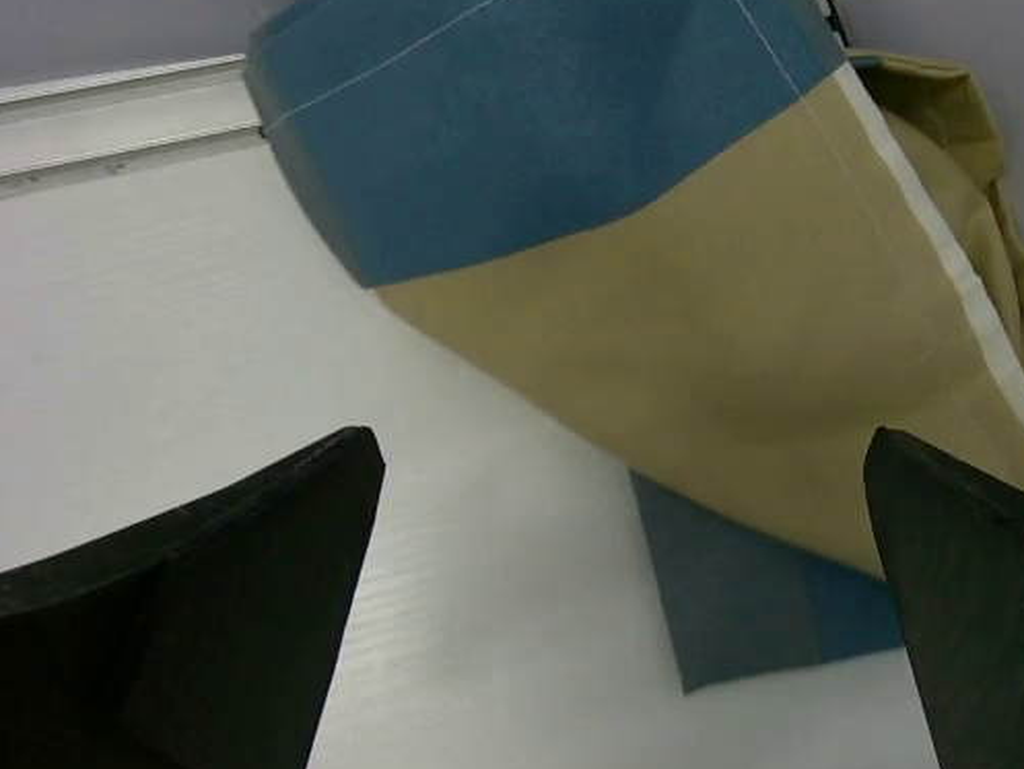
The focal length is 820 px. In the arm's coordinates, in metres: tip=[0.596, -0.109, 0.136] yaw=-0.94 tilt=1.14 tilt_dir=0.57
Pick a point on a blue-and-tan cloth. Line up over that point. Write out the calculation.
Blue-and-tan cloth: pixel (645, 231)
Going straight down, the gripper lands at: (572, 499)
Gap right in the picture ≈ 0.014 m
Gap up in the picture ≈ 0.065 m
Picture right, in the arm's axes = (cos(yaw), sin(yaw)) = (cos(-0.94), sin(-0.94)) = (0.590, -0.808)
Picture up, in the arm's axes = (-sin(yaw), cos(yaw)) = (0.808, 0.590)
Move = gap right · picture right + gap up · picture up = 0.014 · (0.590, -0.808) + 0.065 · (0.808, 0.590) = (0.061, 0.027) m
Target = tip + move = (0.596, -0.109) + (0.061, 0.027) = (0.657, -0.082) m
Distance to move = √(0.061² + 0.027²) = 0.067 m
Lined up to begin with (within 0.02 m)? 0.067 ≥ 0.02, so no
